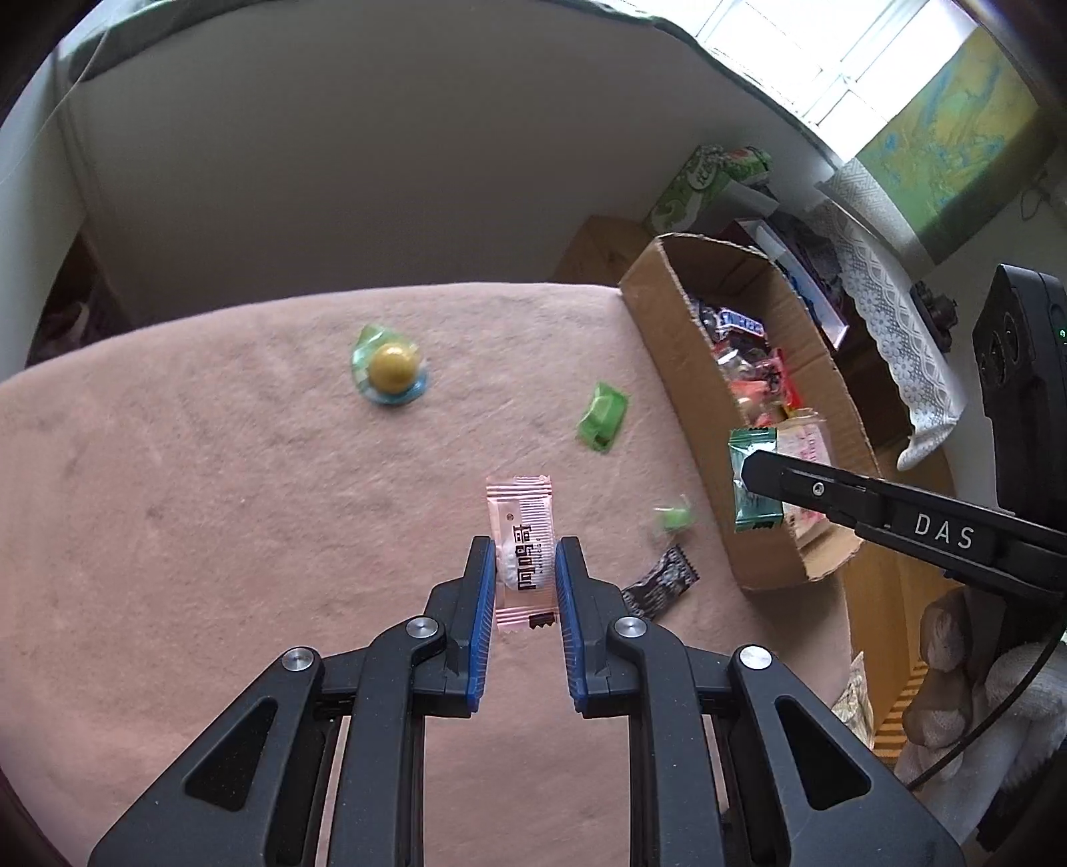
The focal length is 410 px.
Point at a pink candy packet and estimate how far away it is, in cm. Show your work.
Location: (520, 501)
Edges: (518, 477), (528, 625)
Apparent size = sqrt((528 - 518)**2 + (625 - 477)**2) = 148 px
Physical size ~ 4.7 cm
Distance from the camera = focal length * physical size / apparent size = 410 * 4.7 / 148 = 13.0 cm
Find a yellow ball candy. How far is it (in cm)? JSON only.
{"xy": [394, 365], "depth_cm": 20.9}
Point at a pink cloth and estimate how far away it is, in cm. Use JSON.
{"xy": [209, 504], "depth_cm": 16.3}
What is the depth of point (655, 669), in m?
0.07
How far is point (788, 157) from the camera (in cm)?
63.5
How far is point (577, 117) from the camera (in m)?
0.53
